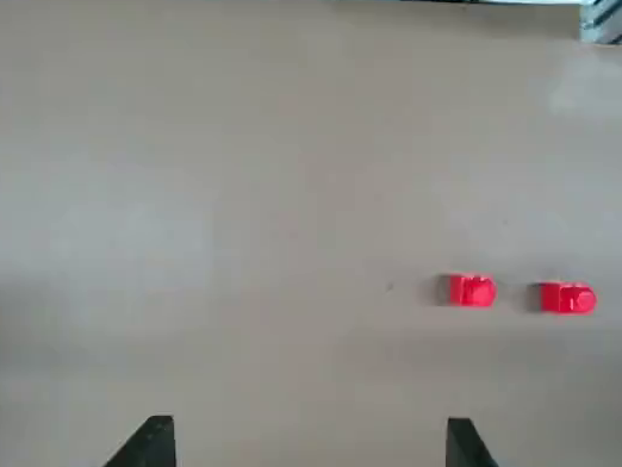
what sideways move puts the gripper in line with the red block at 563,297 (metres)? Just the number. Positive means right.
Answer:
0.243
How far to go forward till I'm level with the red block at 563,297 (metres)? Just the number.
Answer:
0.341
